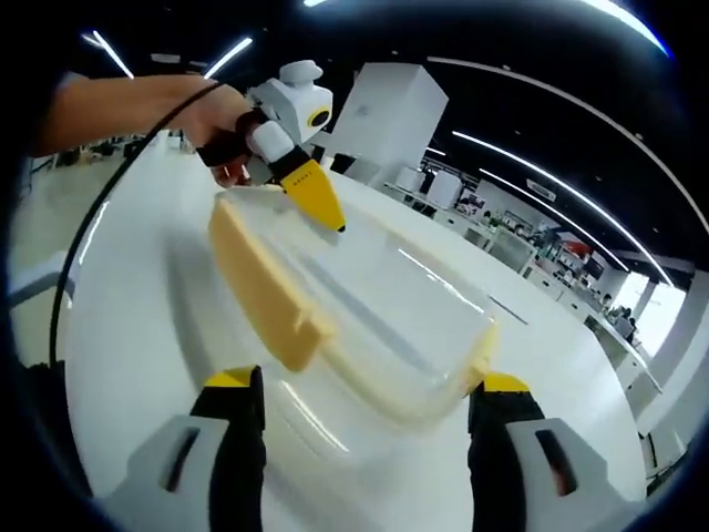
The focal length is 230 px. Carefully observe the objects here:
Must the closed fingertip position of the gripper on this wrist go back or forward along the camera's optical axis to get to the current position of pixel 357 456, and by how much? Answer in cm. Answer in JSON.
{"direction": "back", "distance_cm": 2.6}

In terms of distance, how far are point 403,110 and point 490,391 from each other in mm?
3289

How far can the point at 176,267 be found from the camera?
0.17 meters

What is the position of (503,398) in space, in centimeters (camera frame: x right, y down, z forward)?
(5.5, 5.2, 7.3)

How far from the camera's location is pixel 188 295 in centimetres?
14.9

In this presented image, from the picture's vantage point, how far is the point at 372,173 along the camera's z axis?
1.93 metres

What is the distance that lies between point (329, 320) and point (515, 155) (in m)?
5.23

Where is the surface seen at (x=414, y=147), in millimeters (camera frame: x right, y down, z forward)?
(710, -1811, 3078)

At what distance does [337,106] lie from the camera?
10.856ft

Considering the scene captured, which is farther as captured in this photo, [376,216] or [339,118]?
[339,118]

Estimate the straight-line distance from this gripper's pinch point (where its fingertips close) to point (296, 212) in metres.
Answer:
0.12

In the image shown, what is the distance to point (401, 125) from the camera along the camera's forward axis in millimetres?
2657

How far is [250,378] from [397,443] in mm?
97

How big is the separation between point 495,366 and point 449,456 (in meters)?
0.15

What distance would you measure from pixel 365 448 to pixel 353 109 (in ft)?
12.23

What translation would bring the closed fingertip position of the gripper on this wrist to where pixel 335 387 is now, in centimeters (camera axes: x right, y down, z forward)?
(-3.2, 2.3, 1.5)

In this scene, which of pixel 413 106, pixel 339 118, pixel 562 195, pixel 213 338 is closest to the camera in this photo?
pixel 213 338

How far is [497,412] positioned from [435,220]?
8.163 feet

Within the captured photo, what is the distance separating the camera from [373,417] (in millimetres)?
131

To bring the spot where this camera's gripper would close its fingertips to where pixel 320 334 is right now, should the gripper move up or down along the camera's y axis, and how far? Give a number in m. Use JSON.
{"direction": "up", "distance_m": 0.035}

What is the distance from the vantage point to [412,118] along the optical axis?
270.8 centimetres

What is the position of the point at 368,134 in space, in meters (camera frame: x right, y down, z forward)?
(0.021, -1.834, 2.786)

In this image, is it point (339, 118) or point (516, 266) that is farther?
point (339, 118)

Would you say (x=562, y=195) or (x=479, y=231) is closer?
(x=479, y=231)

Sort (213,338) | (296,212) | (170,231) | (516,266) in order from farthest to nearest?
(516,266) → (170,231) → (296,212) → (213,338)

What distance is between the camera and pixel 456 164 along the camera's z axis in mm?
5217

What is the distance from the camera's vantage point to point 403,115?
2584 mm
